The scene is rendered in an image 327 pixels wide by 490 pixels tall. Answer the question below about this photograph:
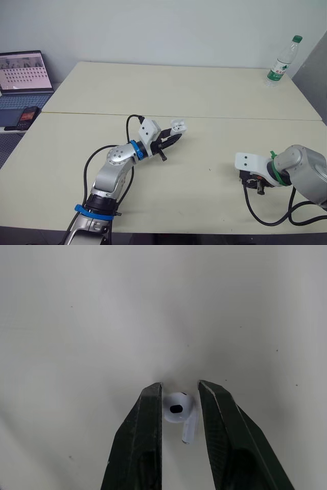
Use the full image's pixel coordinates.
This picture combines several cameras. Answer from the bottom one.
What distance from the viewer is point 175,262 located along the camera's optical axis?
9.1 cm

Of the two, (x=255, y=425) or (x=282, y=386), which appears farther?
(x=282, y=386)

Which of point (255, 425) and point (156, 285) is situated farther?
point (156, 285)

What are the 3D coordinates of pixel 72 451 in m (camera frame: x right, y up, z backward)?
(-0.060, -0.056, -0.129)

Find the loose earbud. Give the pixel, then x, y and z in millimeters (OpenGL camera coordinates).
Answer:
(176, 408), at (7, -23, -110)

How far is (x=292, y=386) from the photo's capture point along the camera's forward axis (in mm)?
113

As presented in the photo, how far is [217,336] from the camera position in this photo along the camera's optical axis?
0.337 feet

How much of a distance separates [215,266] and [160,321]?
0.036 m

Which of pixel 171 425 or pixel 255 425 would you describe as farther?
pixel 171 425

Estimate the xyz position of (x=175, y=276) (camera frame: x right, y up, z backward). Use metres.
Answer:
(0.005, 0.042, -0.093)

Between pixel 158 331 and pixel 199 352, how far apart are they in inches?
0.95

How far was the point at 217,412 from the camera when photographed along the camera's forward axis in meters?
0.071

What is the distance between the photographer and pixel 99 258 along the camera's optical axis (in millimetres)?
90

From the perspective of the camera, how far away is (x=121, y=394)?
0.367 feet

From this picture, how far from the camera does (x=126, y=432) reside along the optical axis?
0.215ft

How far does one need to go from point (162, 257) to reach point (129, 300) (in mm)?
25

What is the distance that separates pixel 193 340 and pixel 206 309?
17 millimetres

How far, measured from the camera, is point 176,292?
0.095 m
